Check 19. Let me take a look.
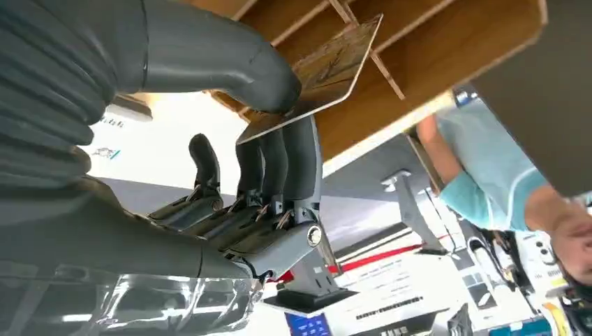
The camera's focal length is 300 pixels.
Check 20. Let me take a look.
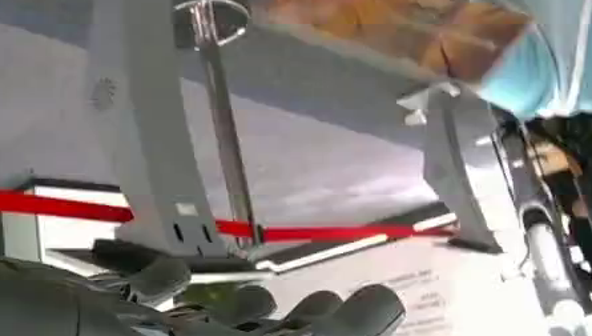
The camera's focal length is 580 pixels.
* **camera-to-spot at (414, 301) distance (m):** 4.53
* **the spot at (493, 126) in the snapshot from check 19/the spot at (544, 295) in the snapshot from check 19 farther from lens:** spot at (544, 295) in the snapshot from check 19
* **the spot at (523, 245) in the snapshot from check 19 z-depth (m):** 1.33
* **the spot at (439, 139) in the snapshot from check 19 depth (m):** 0.87
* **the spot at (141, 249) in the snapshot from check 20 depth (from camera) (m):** 1.19
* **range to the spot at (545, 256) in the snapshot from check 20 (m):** 1.46
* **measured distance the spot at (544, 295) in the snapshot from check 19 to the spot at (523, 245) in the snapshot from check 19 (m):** 0.21
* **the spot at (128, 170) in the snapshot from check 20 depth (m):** 1.25
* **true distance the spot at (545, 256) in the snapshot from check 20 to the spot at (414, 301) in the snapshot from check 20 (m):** 3.19
